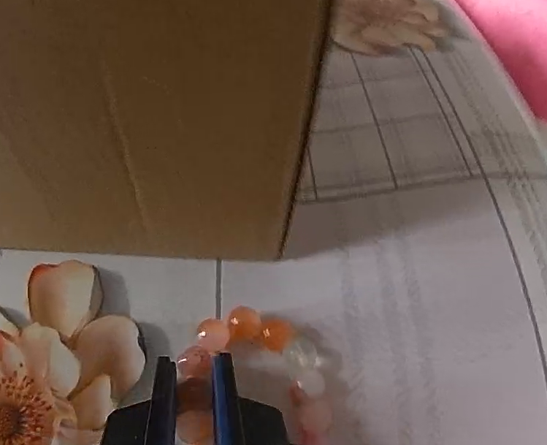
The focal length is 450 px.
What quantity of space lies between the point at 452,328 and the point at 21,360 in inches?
5.25

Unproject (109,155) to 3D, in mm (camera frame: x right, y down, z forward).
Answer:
(-38, -16, 100)

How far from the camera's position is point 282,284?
142 millimetres

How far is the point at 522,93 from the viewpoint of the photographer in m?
0.211

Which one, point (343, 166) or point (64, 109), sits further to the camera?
point (343, 166)

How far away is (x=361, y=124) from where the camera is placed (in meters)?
0.179

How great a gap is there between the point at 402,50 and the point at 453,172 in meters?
0.081

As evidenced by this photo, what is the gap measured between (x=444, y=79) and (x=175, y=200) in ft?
0.461

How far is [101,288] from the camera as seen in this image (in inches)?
5.38

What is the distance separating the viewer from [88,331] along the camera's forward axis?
0.419 ft

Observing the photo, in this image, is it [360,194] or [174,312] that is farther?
[360,194]

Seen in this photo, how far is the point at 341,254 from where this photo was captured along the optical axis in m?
0.146

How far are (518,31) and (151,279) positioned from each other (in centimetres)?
25.2

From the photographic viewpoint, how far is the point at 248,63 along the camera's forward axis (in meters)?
0.081

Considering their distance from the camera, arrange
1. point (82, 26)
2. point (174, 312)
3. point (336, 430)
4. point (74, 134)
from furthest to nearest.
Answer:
point (174, 312)
point (336, 430)
point (74, 134)
point (82, 26)

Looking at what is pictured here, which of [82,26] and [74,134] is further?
[74,134]

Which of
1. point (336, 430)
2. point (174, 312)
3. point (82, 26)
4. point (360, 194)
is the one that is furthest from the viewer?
point (360, 194)

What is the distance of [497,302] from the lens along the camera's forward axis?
127 millimetres

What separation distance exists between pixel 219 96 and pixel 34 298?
0.095m

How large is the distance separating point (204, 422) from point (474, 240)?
0.337ft

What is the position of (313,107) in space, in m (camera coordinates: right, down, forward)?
(0.009, -0.024, 0.093)

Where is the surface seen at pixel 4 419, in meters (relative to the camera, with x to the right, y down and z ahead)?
(-0.080, 0.059, 0.108)

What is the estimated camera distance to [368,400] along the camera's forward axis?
0.118m
